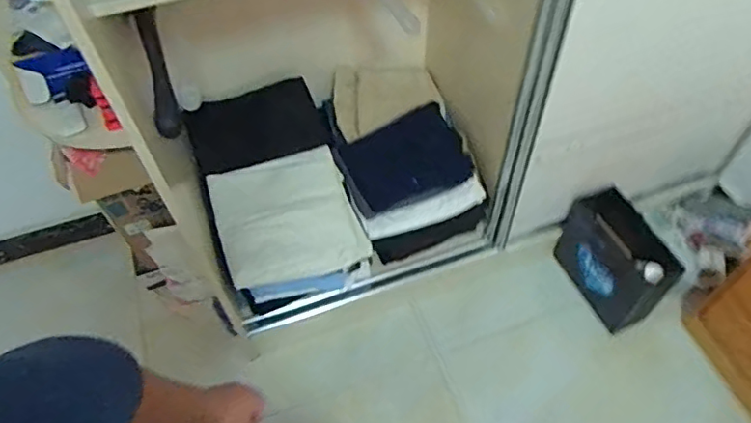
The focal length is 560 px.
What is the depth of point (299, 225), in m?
1.47
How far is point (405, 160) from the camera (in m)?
1.59
